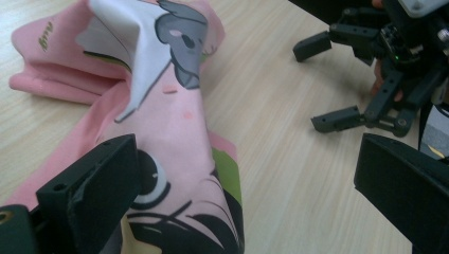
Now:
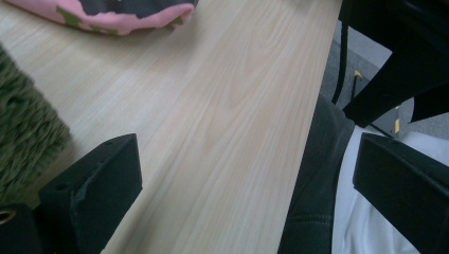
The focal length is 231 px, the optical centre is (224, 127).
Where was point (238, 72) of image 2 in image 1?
out of view
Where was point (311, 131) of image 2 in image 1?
out of view
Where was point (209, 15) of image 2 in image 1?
[254, 208]
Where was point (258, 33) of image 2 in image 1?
[317, 226]
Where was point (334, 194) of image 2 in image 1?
out of view
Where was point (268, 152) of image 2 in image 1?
out of view
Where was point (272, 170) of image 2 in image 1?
out of view
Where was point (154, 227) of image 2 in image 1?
out of view
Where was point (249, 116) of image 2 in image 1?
out of view
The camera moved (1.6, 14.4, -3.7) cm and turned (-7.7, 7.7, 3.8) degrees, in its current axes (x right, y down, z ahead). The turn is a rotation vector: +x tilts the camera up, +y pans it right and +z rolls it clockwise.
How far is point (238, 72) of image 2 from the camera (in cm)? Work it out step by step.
Same point in image 1: out of view, so can't triangulate
Depth by eye ≈ 20.1 cm
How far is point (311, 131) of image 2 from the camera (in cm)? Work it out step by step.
Same point in image 1: out of view, so can't triangulate
Depth by eye ≈ 29.1 cm
